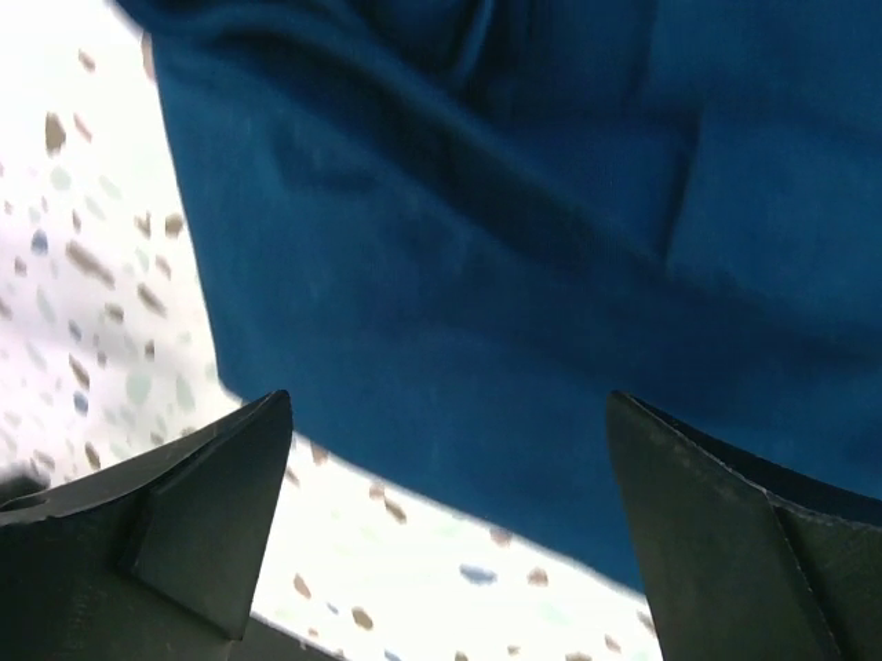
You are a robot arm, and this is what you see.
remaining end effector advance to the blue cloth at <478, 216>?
4.2 cm along the approach axis.
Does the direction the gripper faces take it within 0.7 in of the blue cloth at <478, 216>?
no
